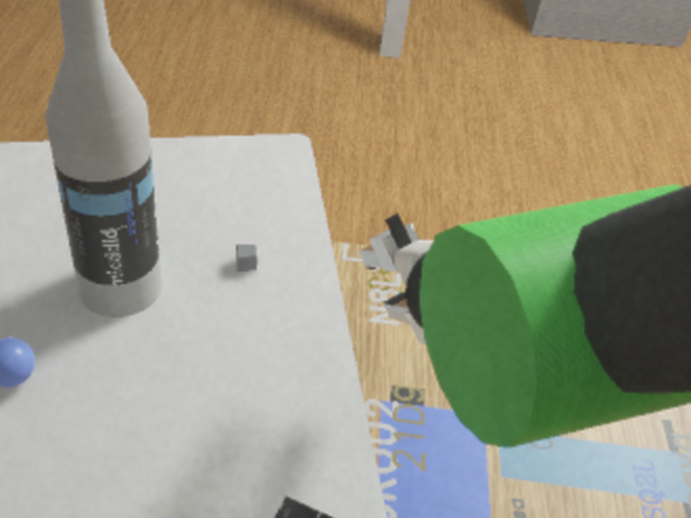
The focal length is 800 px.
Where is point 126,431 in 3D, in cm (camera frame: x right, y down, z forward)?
(-16.9, 13.3, 60.0)

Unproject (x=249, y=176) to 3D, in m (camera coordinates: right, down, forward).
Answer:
(-0.102, -0.087, 0.844)

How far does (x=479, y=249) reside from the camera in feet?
1.009

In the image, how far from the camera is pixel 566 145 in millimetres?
2299

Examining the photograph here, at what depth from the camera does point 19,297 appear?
68.7cm

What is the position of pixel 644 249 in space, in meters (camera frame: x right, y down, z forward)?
(0.092, -0.002, 0.269)

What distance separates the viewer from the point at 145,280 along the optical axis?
672 mm

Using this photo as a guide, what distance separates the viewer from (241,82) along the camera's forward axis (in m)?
2.395

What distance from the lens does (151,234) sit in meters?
0.651

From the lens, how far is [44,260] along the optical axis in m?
0.724

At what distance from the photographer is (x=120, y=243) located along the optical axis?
62.7 cm

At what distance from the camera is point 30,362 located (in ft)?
1.986
